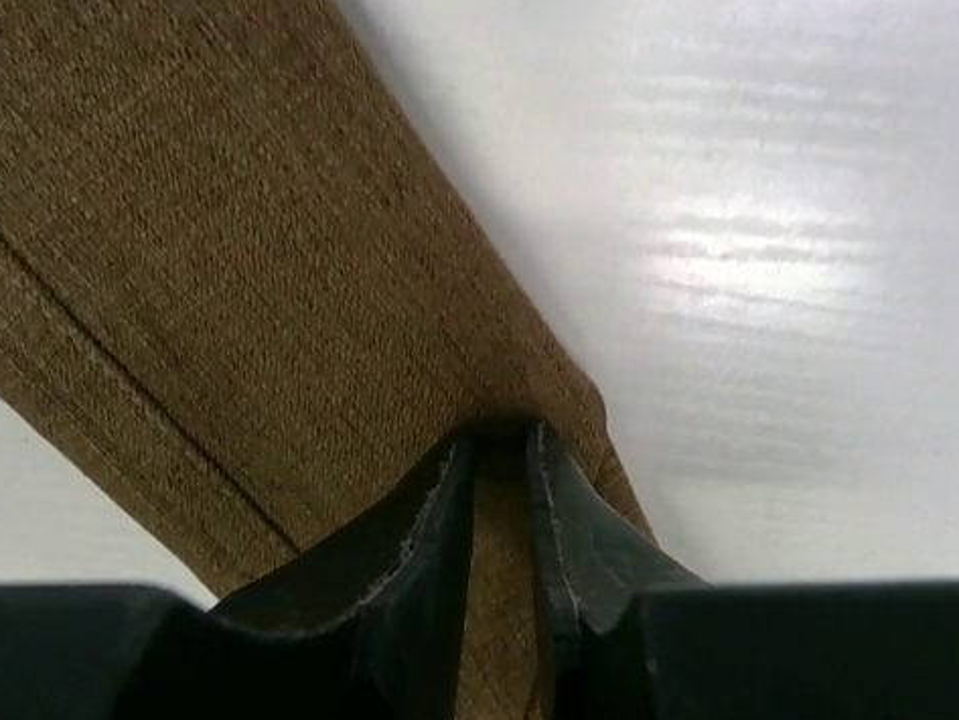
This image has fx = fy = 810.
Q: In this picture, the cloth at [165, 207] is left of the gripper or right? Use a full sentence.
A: Relative to the end effector, the cloth at [165, 207] falls on the left.
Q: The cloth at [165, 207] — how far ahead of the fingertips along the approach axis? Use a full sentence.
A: Depth-wise, along the approach, the cloth at [165, 207] lies in front of the fingers by 2.3 centimeters.
